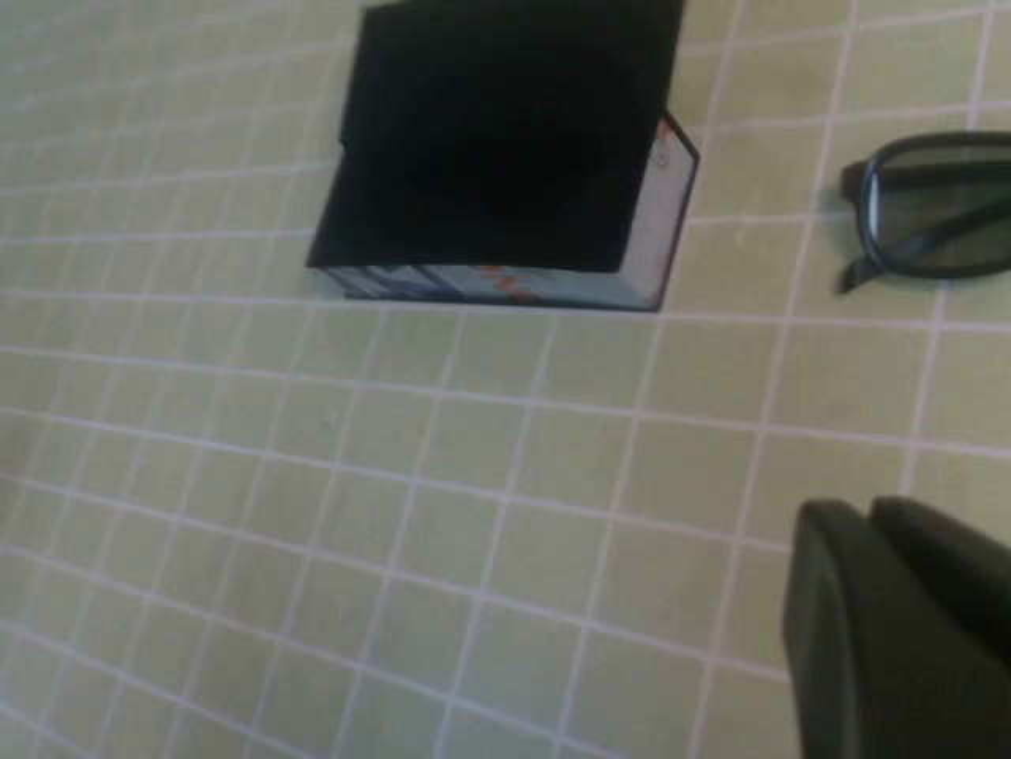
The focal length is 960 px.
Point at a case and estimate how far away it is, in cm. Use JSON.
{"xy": [506, 151], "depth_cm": 39.1}
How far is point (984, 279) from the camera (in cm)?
32.0
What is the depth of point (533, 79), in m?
0.393
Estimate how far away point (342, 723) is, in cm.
40.0
